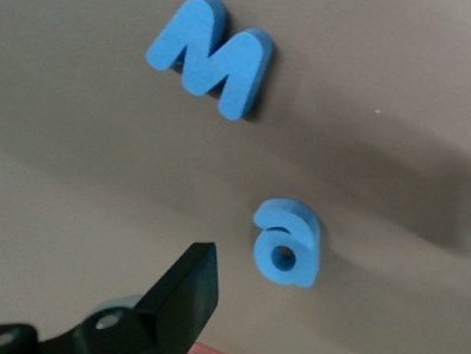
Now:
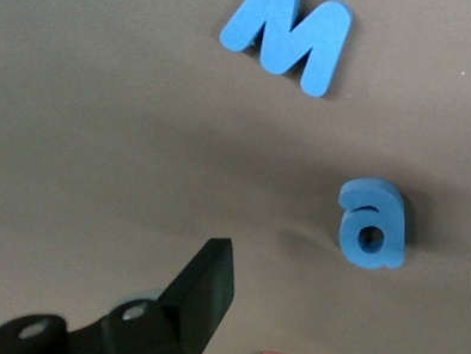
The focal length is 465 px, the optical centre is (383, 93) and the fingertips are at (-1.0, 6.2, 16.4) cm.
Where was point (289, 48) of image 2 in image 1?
[208, 72]
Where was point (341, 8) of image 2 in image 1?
[254, 40]
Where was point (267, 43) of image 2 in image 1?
[188, 66]
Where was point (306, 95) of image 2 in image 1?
[224, 117]
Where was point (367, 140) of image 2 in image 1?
[285, 162]
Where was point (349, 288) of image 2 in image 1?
[268, 299]
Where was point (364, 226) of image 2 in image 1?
[277, 246]
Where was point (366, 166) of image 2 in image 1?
[283, 187]
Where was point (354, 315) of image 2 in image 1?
[272, 323]
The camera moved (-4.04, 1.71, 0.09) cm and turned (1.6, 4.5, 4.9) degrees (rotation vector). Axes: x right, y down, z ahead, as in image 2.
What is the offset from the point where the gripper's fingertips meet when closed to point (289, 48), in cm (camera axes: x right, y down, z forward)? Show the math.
In image 1: (208, 72)
Lens distortion: small
Without the rotation = (208, 72) rotated by (-1.6, -4.5, -4.9) degrees = (164, 102)
Shift in x = 164 − 289 = -125 px
Pixels from centre = 164 − 383 = -219 px
Depth = (focal length × move right − pixels from centre × move ahead) ÷ shift = (465 × (-4.04) − (-219) × 0.09) ÷ (-125) = (-1878.6 − (-19.71)) ÷ (-125) = -1858.89 ÷ (-125) = 14.9 cm
Right of the camera = (x − centre x) × depth ÷ focal length = (289 − 383) × 14.9 ÷ 465 = -3.0 cm
Down from the camera = (y − centre y) × depth ÷ focal length = (48 − 93) × 14.9 ÷ 465 = -1.4 cm
Offset = (right, down, depth) − fingertips = (-3.0, -1.4, 14.9) − (-1.0, 6.2, 16.4) = (-2.0, -7.6, -1.5) cm
Would closing now pinch that exact spot? no
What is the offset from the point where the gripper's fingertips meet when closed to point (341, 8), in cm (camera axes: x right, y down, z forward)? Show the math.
In image 1: (254, 40)
Lens distortion: small
Without the rotation = (254, 40) rotated by (-1.6, -4.5, -4.9) degrees = (210, 65)
Shift in x = 210 − 341 = -131 px
Pixels from centre = 210 − 383 = -173 px
Depth = (focal length × move right − pixels from centre × move ahead) ÷ shift = (465 × (-4.04) − (-173) × 0.09) ÷ (-131) = (-1878.6 − (-15.57)) ÷ (-131) = -1863.03 ÷ (-131) = 14.2 cm
Right of the camera = (x − centre x) × depth ÷ focal length = (341 − 383) × 14.2 ÷ 465 = -1.3 cm
Down from the camera = (y − centre y) × depth ÷ focal length = (8 − 93) × 14.2 ÷ 465 = -2.6 cm
Offset = (right, down, depth) − fingertips = (-1.3, -2.6, 14.2) − (-1.0, 6.2, 16.4) = (-0.3, -8.8, -2.2) cm
Would closing now pinch that exact spot? no
